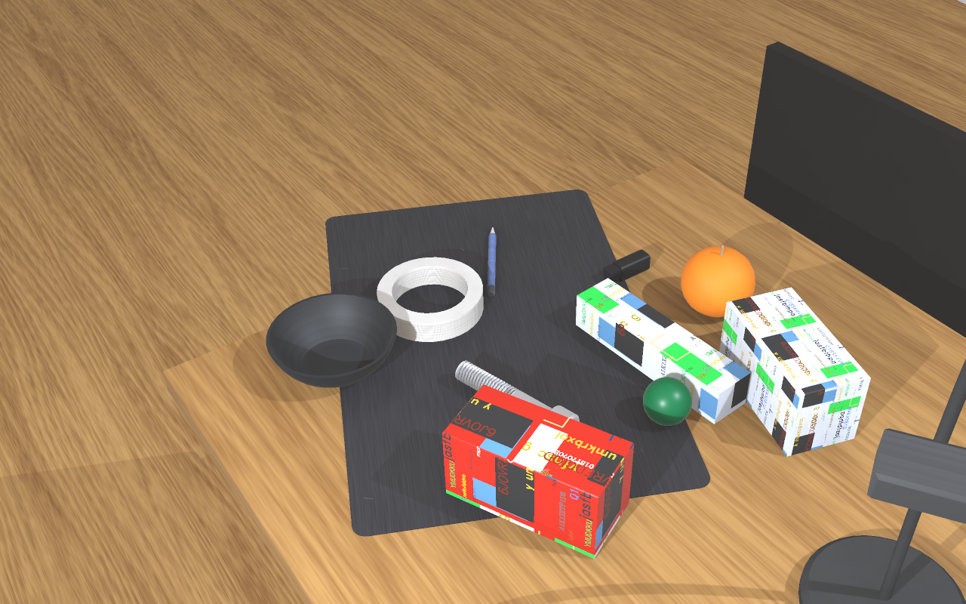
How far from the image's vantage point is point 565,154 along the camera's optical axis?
308.2 centimetres

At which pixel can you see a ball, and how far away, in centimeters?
(667, 401), 93.1 centimeters

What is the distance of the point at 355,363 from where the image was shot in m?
1.027

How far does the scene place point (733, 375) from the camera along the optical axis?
951 mm

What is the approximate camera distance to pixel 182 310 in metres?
2.576

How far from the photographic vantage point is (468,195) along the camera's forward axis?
2932mm

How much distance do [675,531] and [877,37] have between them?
316.1 cm

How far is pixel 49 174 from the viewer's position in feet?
10.069

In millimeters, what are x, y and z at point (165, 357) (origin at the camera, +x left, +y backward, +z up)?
(717, -2447, -125)

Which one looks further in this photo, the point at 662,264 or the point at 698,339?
the point at 662,264

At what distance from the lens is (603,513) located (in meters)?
0.829

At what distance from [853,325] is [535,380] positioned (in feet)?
1.055

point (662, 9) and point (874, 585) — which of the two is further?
point (662, 9)

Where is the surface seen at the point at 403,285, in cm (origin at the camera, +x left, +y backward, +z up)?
(8.2, -110.9, 1.7)

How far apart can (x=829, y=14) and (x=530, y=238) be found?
9.721 ft

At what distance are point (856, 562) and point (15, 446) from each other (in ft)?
6.225

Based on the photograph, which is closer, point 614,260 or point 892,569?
point 892,569

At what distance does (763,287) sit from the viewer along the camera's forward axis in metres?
1.109
